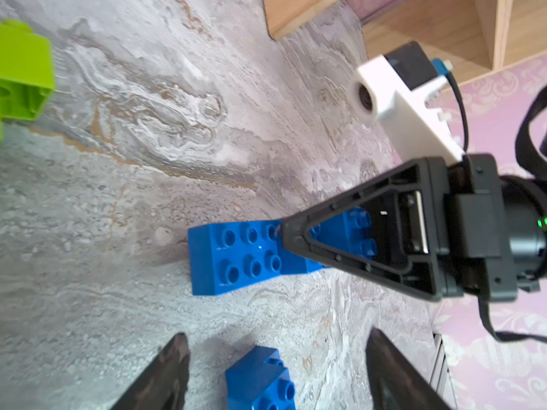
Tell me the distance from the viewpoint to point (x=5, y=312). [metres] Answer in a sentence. The depth of point (x=5, y=312) is 0.105 m.
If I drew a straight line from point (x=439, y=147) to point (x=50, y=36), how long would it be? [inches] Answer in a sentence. The actual distance between point (x=439, y=147) and point (x=50, y=36) is close to 8.4 in.
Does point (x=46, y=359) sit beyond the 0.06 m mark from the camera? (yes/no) Yes.
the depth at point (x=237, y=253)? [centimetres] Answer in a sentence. From the lens, point (x=237, y=253) is about 14.2 cm away.
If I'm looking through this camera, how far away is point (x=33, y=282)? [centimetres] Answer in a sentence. Seen from the camera, point (x=33, y=282) lies at a depth of 11.2 cm.
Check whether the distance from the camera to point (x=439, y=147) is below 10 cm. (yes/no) No.
